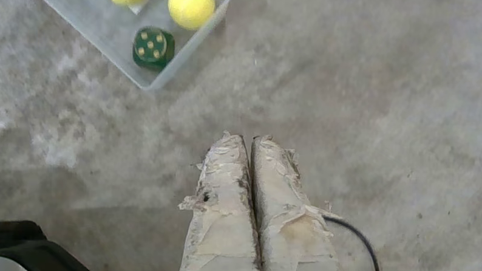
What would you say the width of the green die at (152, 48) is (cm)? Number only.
5.7
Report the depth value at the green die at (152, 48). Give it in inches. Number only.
21.5
